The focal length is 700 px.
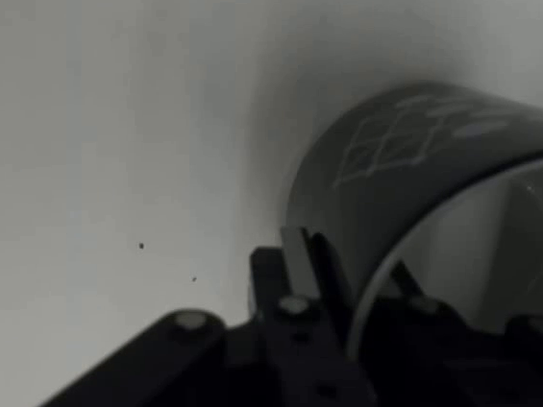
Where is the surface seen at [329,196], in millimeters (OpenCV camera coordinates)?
(14, -2, 176)

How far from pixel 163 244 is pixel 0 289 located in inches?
2.38

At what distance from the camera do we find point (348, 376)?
4.06 inches

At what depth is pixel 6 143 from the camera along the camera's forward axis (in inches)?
8.85

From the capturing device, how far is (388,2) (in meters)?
0.215

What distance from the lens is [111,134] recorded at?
224 mm

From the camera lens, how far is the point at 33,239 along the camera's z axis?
23.2 cm

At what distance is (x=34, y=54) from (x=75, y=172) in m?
0.040

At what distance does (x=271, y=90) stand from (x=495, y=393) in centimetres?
13.7

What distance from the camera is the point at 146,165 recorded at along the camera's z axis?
227mm

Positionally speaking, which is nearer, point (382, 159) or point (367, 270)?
point (367, 270)

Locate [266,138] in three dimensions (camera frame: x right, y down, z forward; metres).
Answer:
(-0.002, -0.021, 0.225)

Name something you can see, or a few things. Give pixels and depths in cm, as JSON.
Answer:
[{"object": "mug", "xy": [430, 136], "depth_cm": 16.0}]

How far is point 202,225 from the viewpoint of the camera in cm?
23.1

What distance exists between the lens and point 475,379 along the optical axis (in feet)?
0.347

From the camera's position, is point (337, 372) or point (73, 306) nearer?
point (337, 372)

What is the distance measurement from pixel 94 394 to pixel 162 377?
1.1 cm

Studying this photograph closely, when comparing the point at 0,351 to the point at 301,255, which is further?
the point at 0,351
